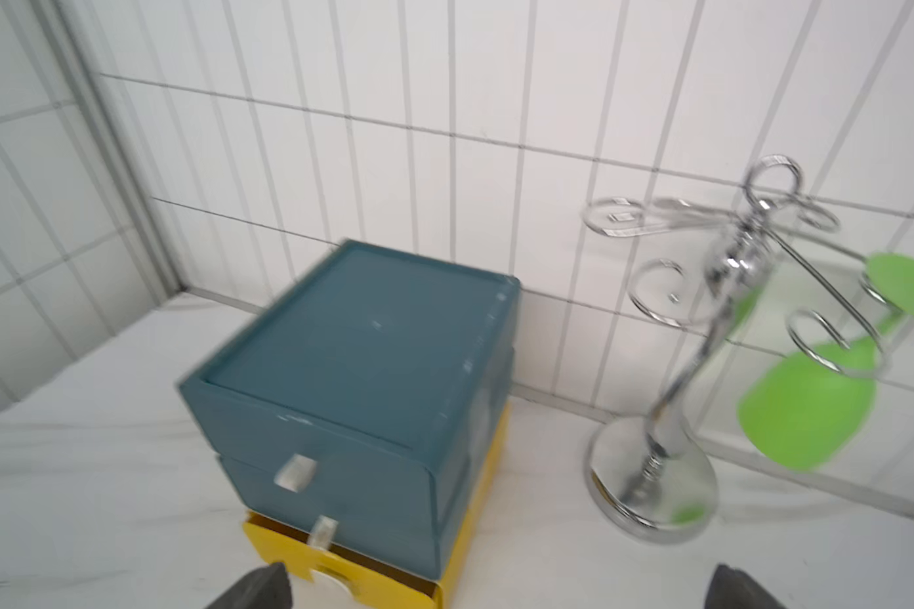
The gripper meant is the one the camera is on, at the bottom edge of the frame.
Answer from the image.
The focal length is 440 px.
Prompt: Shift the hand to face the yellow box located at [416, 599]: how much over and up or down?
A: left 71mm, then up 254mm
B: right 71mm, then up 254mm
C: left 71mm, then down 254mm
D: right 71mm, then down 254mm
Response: C

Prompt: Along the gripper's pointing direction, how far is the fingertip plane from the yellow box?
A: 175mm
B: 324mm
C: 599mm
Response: A

